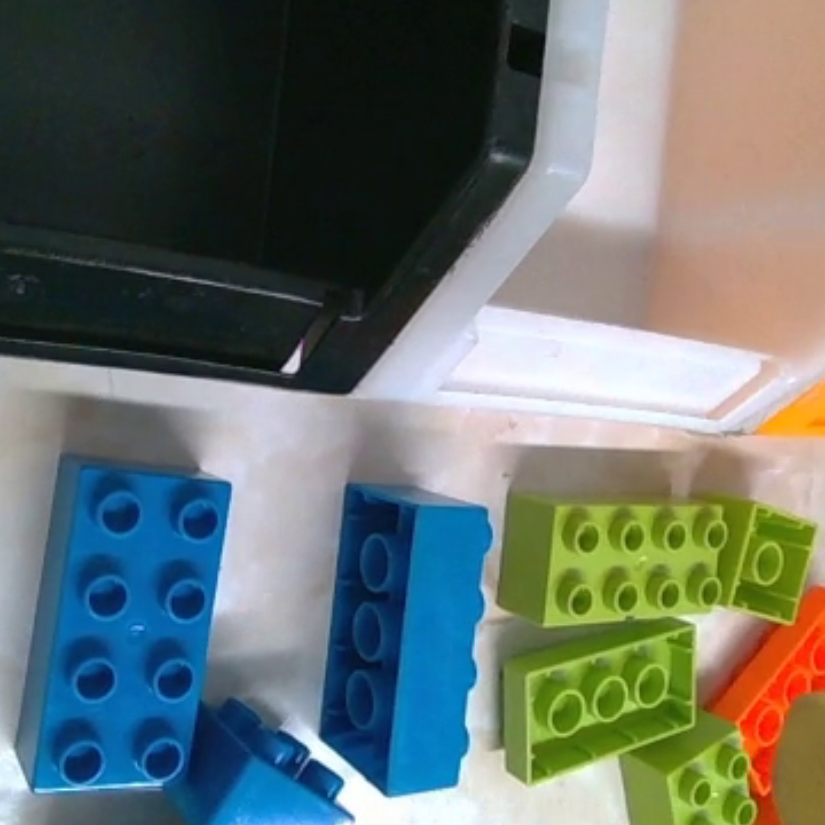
**I want a half-size crop that includes the blue lego at [124, 606]. Which half do I discard, left or right?**
Right

**Making a two-panel strip of the blue lego at [124, 606] and the blue brick at [411, 555] arranged as they are in the photo, which panel goes on the right, the blue brick at [411, 555] or the blue lego at [124, 606]?**
The blue brick

